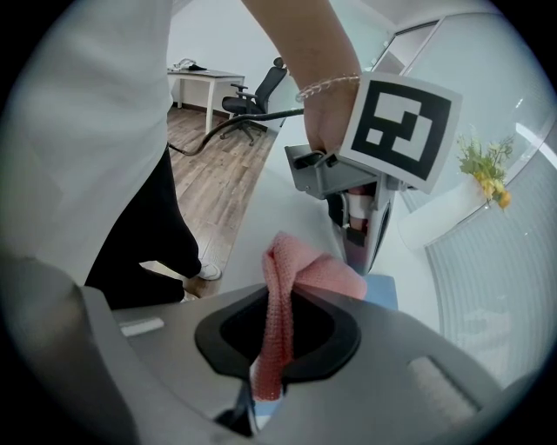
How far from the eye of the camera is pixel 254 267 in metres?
0.124

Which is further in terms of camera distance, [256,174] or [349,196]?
[256,174]

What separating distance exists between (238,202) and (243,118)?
1.056 meters

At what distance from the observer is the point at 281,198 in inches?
7.36

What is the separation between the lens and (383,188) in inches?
3.04

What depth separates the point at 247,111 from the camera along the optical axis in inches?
52.42

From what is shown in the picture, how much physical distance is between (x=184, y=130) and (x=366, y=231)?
7.973ft

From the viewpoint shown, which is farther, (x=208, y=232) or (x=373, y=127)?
(x=208, y=232)

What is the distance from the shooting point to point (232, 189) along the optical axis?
4.017 feet

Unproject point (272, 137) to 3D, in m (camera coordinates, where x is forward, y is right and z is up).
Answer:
(2.050, -0.101, 1.405)

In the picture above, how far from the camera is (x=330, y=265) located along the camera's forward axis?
0.413 feet

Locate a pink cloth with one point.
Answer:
(282, 296)

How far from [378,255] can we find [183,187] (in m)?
1.412

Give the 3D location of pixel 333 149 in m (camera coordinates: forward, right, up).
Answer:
(0.092, 0.043, 0.055)

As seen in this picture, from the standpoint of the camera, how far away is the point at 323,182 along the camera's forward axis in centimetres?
11.2

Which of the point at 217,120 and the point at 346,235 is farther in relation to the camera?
the point at 217,120

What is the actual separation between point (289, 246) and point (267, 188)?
0.108 metres

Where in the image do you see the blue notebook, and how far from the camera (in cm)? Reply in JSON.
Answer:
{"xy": [382, 291], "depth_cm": 15.2}

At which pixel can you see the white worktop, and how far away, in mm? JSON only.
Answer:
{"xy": [292, 214], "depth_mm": 178}

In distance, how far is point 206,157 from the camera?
1330 mm
